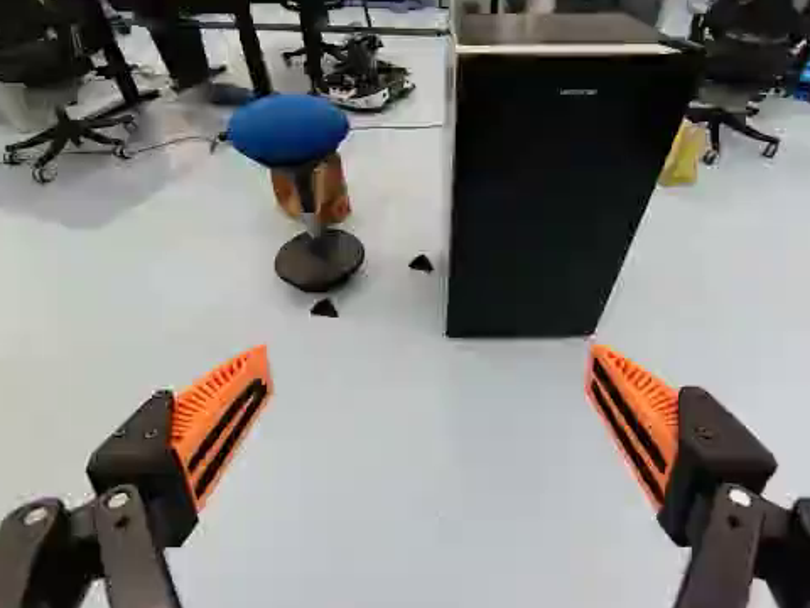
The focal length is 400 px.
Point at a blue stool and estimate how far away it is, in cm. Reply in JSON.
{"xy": [286, 132], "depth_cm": 105.6}
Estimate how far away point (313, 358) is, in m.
1.174
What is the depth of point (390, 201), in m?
1.828
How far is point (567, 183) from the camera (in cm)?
88.8
